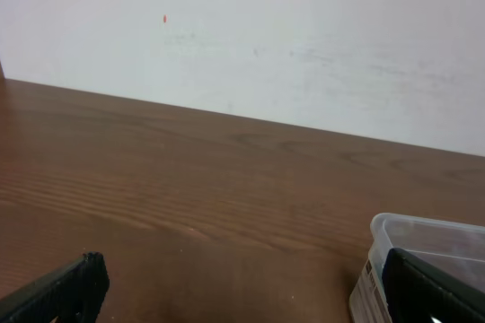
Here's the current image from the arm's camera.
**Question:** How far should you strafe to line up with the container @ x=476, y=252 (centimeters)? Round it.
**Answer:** 20 cm right, more or less.

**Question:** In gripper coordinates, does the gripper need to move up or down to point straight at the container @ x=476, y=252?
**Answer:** The gripper should go down.

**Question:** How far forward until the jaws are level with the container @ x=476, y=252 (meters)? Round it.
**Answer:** 0.12 m ahead.

